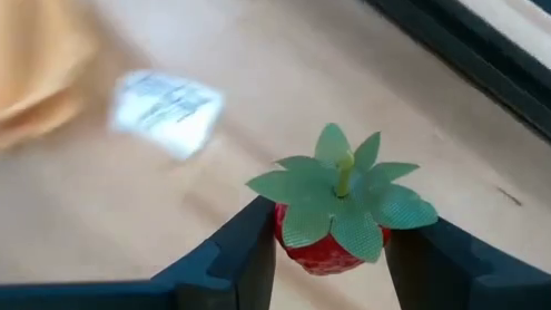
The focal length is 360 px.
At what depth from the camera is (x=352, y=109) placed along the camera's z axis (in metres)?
0.181

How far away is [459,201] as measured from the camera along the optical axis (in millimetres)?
178

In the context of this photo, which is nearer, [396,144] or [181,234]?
[396,144]

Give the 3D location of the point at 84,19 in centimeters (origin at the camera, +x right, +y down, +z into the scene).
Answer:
(-10.2, -7.2, 19.8)

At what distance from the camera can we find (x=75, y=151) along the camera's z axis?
8.29 inches

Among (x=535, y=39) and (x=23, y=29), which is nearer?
(x=535, y=39)

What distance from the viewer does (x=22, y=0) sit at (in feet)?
0.635

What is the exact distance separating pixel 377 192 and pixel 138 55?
0.160 m

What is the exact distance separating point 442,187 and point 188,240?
0.457 feet

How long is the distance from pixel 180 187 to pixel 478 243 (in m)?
0.161

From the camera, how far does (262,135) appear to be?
0.191 meters

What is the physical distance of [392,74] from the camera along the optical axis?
17.5 cm

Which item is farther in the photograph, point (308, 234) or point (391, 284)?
point (391, 284)

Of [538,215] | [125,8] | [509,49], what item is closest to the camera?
[509,49]

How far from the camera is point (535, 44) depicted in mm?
161

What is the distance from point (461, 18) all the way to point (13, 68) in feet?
0.727

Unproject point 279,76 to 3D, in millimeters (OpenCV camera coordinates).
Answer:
(3, -40, 184)

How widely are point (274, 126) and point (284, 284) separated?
3.44 inches

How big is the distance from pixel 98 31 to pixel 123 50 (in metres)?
0.017

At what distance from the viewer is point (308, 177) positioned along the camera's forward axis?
3.45 inches

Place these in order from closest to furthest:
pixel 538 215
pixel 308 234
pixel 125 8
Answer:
pixel 308 234, pixel 538 215, pixel 125 8

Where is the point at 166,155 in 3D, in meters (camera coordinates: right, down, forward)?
(-0.059, 0.000, 0.202)

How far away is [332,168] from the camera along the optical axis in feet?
0.290
